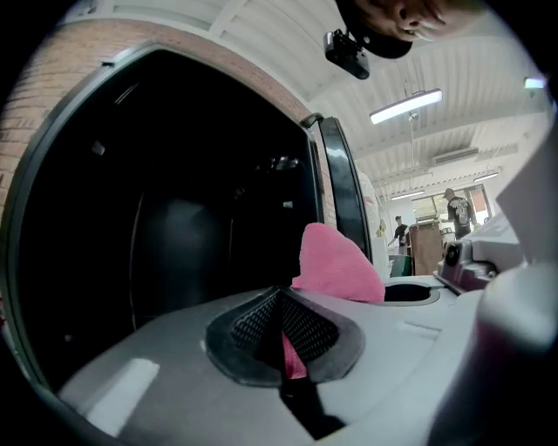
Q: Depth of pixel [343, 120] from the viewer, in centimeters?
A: Approx. 178 centimeters
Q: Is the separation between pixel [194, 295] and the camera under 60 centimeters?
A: Yes
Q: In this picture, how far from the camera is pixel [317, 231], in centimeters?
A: Approx. 11 centimeters
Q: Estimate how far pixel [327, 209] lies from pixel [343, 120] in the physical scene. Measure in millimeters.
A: Approx. 2534 millimeters
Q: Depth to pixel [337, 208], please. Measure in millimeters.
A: Approx. 198 millimeters
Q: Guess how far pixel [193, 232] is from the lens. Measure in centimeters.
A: Approx. 35 centimeters
